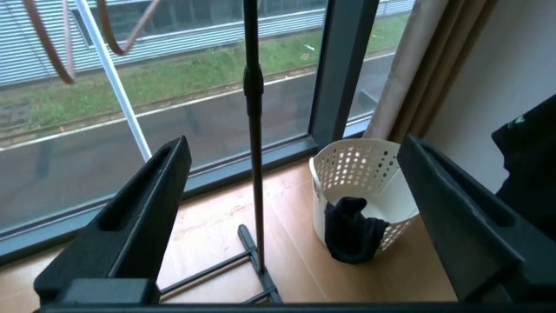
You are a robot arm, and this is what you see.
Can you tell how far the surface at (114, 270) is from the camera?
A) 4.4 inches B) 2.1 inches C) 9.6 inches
A)
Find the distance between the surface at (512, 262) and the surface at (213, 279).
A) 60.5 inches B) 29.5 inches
B)
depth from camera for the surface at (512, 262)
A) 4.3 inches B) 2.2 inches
A)
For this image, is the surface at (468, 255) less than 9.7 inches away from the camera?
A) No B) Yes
B)
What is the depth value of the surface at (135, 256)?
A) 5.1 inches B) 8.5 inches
A)
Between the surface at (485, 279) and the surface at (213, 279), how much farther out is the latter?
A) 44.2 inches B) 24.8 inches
B)
